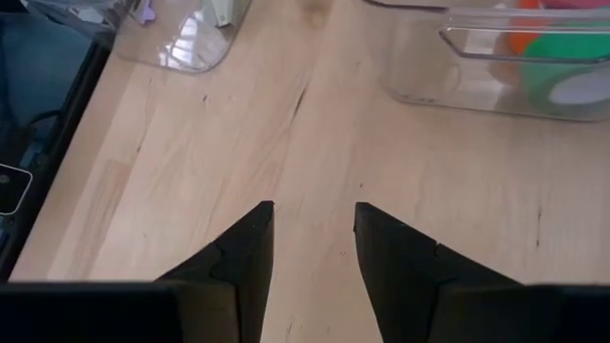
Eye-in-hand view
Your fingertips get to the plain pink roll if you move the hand 13.6 cm right, 7.5 cm up and 9.3 cm forward.
